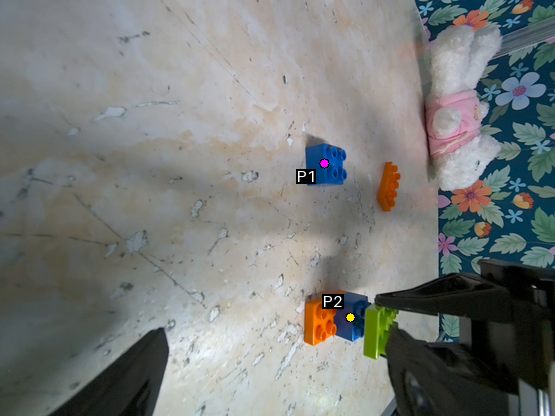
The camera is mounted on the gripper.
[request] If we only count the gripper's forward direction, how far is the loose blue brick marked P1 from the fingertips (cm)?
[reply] approximately 12.7 cm
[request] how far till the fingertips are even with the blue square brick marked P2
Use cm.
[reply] approximately 7.6 cm
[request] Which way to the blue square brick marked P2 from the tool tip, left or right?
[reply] right
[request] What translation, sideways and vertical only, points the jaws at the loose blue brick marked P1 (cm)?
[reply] right 3.7 cm; up 3.2 cm
